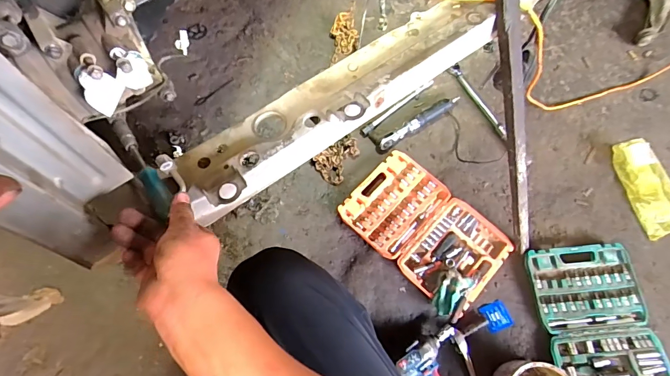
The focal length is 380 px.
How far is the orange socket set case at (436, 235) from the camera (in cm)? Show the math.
Opposite edges: (361, 181), (487, 284)
Real size across the view ~ 41.4 cm
Size in the image = sqrt((487 - 361)**2 + (284 - 181)**2) = 163 px
Distance = focal length * real size / size in the image = 380 * 41.4 / 163 = 96.5 cm
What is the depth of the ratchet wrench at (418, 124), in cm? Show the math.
Opposite edges: (378, 148), (459, 97)
Real size across the view ~ 26.7 cm
Size in the image = sqrt((459 - 378)**2 + (148 - 97)**2) = 96 px
Distance = focal length * real size / size in the image = 380 * 26.7 / 96 = 105.7 cm
